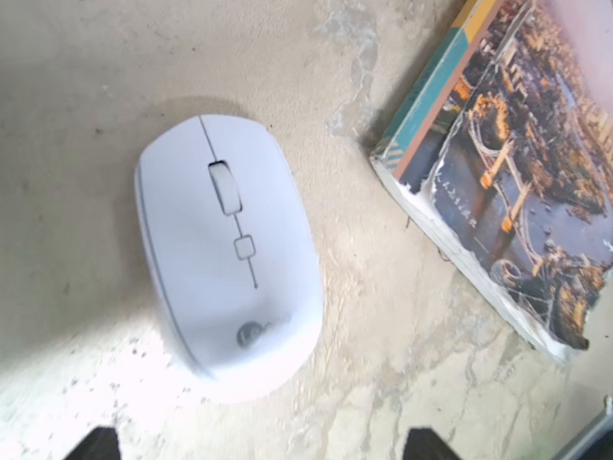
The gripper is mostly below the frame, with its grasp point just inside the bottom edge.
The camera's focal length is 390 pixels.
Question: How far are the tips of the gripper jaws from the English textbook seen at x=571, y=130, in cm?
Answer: About 22.8 centimetres

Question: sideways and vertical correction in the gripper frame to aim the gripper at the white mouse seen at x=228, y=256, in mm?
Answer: Left by 12 millimetres / up by 23 millimetres

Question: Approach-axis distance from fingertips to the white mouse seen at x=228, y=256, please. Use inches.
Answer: About 1.8 inches

